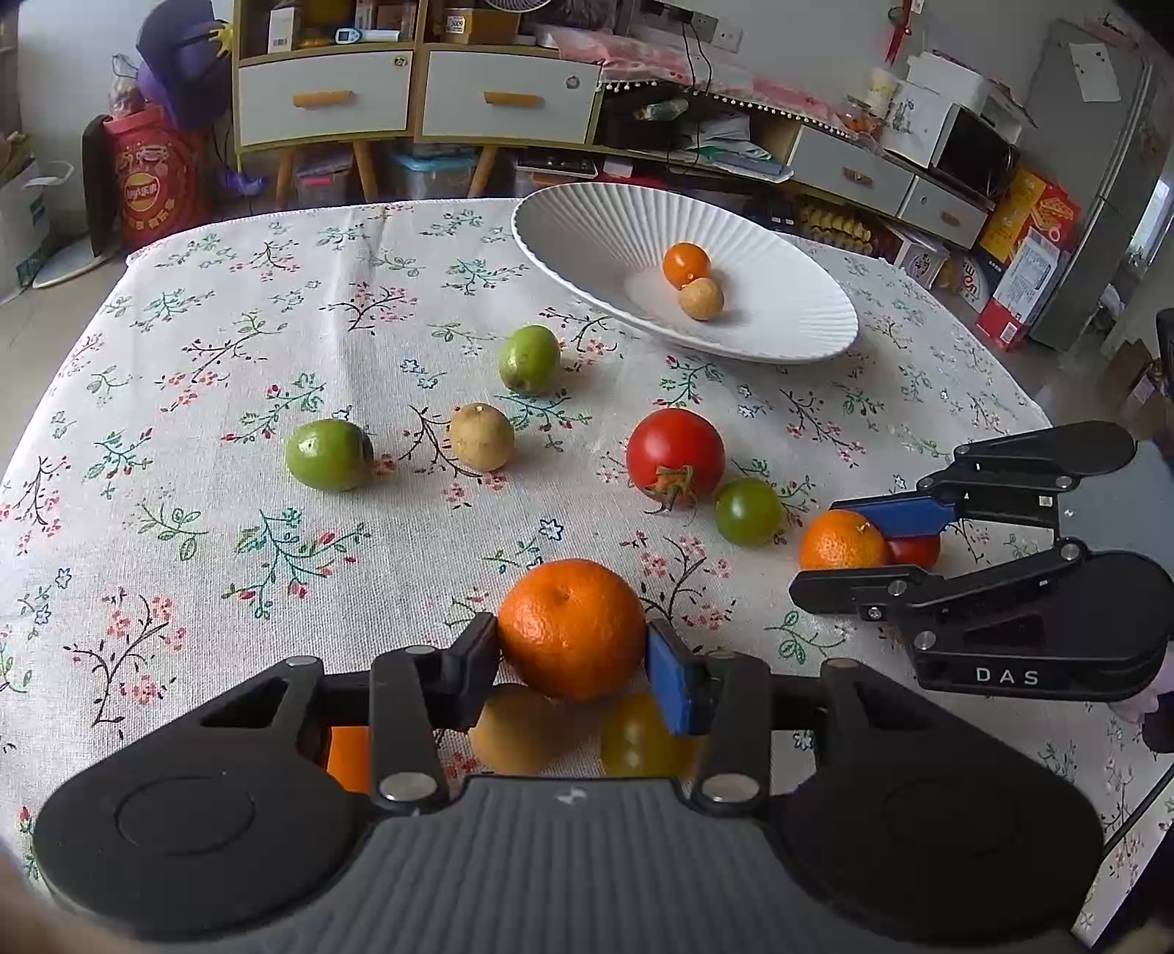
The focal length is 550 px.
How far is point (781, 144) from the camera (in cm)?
110.1
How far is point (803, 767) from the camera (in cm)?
15.5
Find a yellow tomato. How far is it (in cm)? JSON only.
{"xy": [639, 738], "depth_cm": 13.4}
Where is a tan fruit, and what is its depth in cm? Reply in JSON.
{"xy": [701, 299], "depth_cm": 28.8}
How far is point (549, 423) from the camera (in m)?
0.24
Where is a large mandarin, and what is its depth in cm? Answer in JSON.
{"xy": [571, 628], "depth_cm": 13.5}
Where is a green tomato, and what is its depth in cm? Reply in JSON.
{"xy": [747, 512], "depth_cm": 19.9}
